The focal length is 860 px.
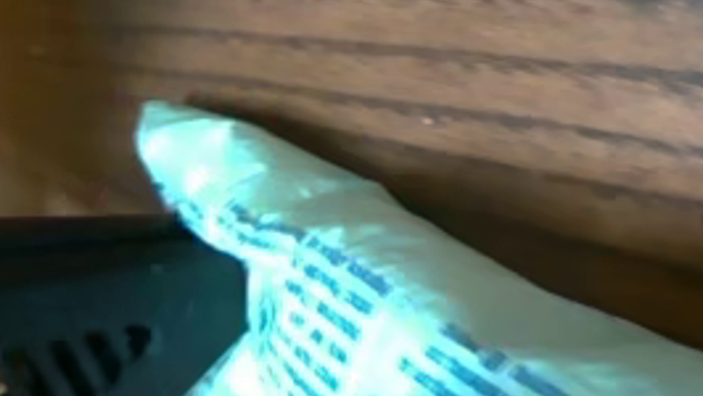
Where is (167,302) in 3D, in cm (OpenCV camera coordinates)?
(-2.6, 1.5, 12.5)

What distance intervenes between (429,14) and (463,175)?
0.02m

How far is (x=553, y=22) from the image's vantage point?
0.312 feet

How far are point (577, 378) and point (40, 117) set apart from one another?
6.13 inches

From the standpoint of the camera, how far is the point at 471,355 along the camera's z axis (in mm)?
78

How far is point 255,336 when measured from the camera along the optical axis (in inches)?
4.84

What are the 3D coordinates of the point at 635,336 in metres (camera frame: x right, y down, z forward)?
(0.030, 0.014, 0.086)

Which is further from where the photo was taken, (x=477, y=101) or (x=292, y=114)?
(x=292, y=114)

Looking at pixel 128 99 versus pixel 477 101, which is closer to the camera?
pixel 477 101

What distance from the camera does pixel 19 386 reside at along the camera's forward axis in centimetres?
12.1

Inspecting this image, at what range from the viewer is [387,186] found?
0.12 meters

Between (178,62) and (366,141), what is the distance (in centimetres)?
4.5

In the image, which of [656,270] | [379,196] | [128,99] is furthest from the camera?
[128,99]

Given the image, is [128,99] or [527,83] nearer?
[527,83]

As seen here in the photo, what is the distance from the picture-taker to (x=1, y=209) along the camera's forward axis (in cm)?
23.0

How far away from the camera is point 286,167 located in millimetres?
125

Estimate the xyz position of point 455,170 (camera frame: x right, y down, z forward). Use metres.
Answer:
(0.014, -0.004, 0.112)

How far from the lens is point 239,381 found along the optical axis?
128mm

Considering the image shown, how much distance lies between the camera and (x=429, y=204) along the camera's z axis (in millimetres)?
117

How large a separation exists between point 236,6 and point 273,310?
51 millimetres

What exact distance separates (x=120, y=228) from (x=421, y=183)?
4.6 centimetres

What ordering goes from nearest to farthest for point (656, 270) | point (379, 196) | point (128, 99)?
point (656, 270) → point (379, 196) → point (128, 99)
